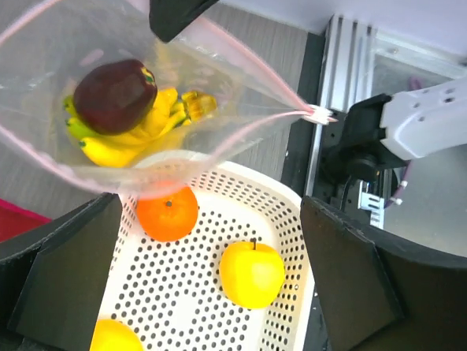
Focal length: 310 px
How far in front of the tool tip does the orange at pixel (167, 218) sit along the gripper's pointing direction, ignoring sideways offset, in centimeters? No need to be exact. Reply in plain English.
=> The orange at pixel (167, 218): 10 centimetres.
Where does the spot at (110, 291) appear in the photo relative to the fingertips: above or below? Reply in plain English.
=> In the photo, the spot at (110, 291) is below the fingertips.
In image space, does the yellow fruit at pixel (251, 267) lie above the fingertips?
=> No.
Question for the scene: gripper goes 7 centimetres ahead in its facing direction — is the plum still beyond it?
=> yes
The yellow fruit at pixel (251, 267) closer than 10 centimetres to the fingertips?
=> no
